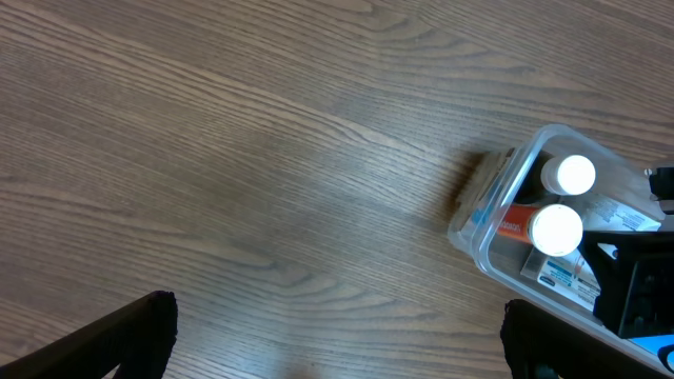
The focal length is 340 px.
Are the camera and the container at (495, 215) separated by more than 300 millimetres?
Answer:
no
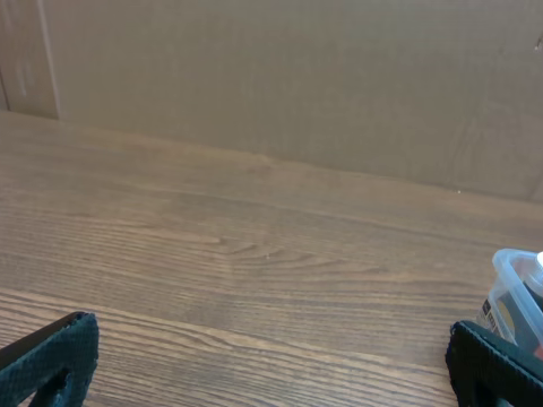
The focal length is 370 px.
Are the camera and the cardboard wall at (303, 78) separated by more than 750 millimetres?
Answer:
no
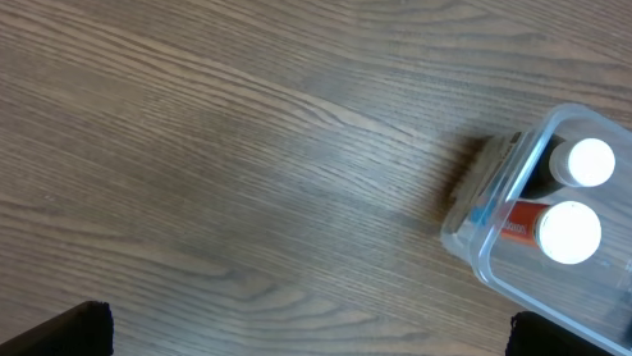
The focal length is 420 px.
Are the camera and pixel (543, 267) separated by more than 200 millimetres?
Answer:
yes
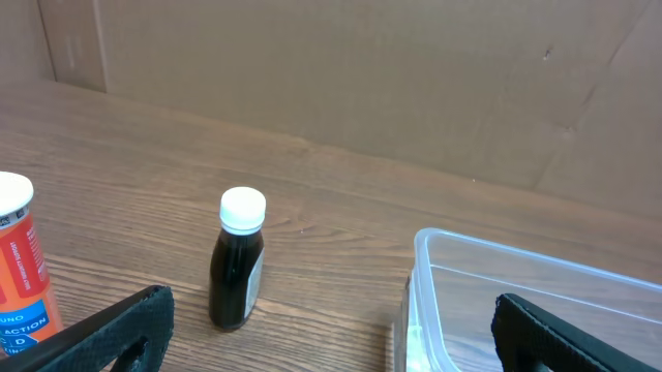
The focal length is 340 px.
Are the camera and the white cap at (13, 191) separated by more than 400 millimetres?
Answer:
no
